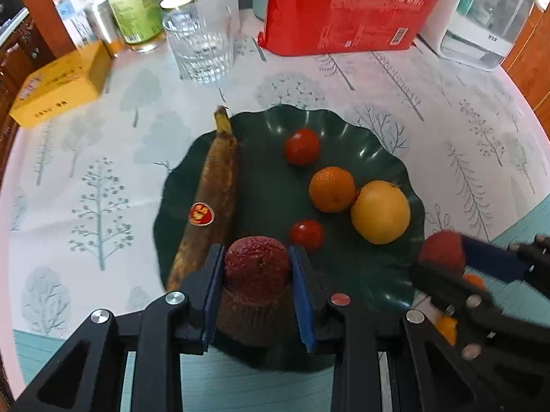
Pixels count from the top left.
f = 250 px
What sign is the yellow box seen at (63, 85)'s horizontal offset from centre if rightward counts as positive, positive or negative? Format: JSON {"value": "negative"}
Were the two exactly the same model, which would appear bigger in this gripper's view, the small red tomato seen at (302, 146) or the rough brown round fruit seen at (254, 320)? Format: JSON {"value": "the rough brown round fruit"}
